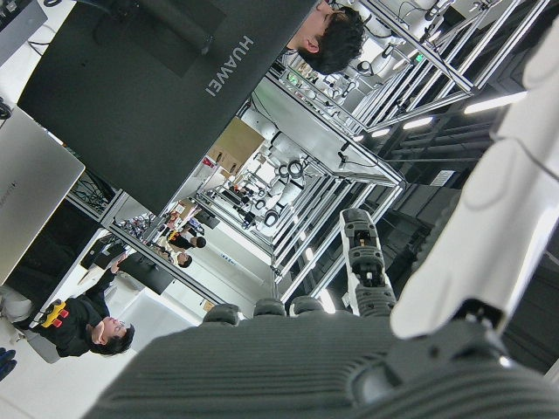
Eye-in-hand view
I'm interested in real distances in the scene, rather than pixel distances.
* **dist the spot at (243,91) to the spot at (398,366):** 61.3 cm.
* **farthest of the spot at (398,366) and the spot at (39,296):** The spot at (39,296).
* **nearer to lens (the spot at (20,240) / the spot at (530,251)):** The spot at (530,251).
* **depth of the spot at (163,92):** 64.9 cm.
* **the spot at (243,91) camera range:** 64.5 cm.
